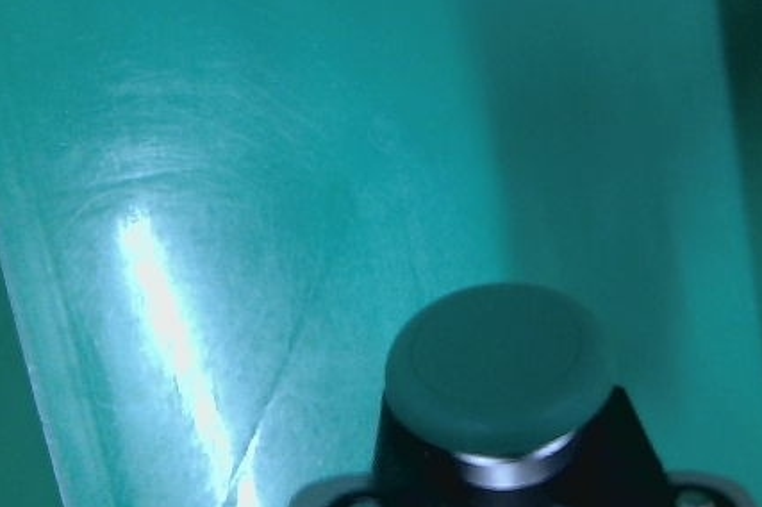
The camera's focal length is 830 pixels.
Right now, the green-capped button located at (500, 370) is 2.3 cm from the gripper tips.
